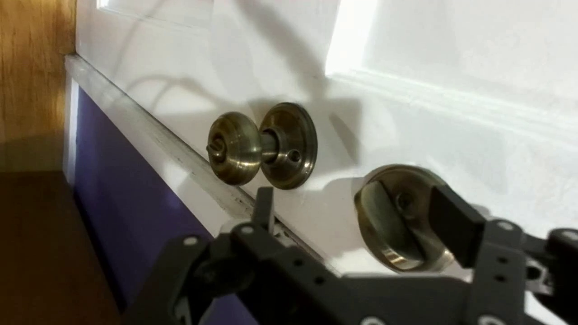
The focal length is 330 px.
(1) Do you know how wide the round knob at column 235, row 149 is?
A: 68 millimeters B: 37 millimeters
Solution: B
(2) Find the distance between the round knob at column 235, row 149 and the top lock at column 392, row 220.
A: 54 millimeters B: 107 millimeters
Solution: B
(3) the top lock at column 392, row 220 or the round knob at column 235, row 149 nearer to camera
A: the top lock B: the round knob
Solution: A
